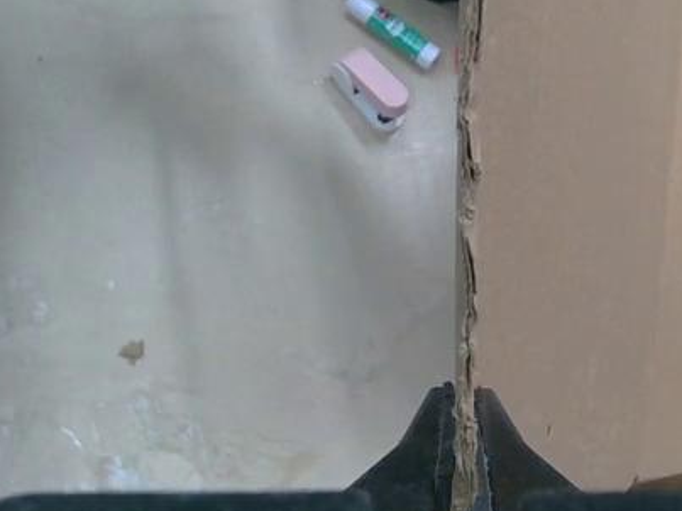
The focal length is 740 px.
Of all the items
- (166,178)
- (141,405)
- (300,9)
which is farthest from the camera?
(300,9)

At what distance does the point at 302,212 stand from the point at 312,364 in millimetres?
111

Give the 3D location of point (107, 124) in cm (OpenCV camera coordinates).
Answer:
(-16.0, -9.2, 54.8)

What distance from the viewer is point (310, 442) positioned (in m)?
0.514

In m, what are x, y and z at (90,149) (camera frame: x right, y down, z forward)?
(-0.169, -0.073, 0.542)

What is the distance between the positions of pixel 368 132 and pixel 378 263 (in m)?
0.103

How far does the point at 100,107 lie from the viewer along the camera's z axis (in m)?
0.549

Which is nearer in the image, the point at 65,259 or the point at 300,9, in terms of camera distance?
the point at 65,259

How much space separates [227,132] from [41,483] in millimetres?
259

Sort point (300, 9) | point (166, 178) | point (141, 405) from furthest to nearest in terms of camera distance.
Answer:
point (300, 9) → point (166, 178) → point (141, 405)

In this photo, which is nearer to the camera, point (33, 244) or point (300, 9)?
point (33, 244)

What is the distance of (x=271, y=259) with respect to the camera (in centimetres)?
53.9

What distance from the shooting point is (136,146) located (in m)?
0.546

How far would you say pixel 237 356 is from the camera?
1.710 ft

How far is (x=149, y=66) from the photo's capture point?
1.840 feet

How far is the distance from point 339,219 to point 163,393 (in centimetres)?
16.9

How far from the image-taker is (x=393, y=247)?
55.1 cm

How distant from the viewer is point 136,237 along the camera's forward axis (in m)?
0.532

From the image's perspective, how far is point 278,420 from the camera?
51.5 centimetres

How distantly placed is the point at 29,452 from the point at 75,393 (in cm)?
4.2

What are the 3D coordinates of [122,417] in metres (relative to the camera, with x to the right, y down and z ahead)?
(-0.137, 0.104, 0.505)

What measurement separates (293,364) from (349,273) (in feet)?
0.250
